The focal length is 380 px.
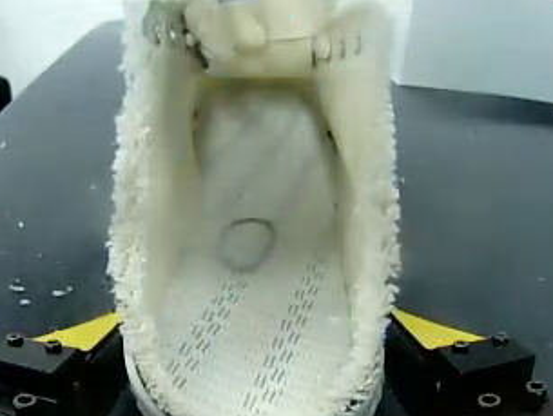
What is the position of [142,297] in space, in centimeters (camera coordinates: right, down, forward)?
(-3.0, 2.1, 8.2)

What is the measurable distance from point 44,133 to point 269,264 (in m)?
0.209

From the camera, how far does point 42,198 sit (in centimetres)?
17.5

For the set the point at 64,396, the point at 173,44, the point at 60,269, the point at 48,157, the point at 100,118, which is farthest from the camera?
the point at 100,118

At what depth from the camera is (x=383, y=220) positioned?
93 millimetres

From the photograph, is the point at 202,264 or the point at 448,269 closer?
the point at 202,264

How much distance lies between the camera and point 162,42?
0.102 m

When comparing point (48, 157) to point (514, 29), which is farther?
point (514, 29)

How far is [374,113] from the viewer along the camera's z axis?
0.102 meters

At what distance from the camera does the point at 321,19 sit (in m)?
0.113

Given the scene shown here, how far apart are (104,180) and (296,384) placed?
15.7cm

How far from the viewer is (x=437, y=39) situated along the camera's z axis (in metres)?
0.343

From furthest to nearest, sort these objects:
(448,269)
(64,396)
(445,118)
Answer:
(445,118), (448,269), (64,396)

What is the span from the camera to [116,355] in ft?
0.300

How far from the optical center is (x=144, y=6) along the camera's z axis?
0.308ft

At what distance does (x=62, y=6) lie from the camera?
1.177 meters

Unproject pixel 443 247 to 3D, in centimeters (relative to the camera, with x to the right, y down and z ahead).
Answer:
(8.1, 2.0, 17.4)

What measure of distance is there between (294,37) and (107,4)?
4.820 ft

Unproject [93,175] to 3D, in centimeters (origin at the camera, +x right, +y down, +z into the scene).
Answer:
(-10.2, -1.7, 19.6)

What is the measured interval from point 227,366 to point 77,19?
1572 mm

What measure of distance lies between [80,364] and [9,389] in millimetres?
18

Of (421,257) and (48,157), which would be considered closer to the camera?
(421,257)

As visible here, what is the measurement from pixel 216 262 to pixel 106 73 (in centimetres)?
30.8
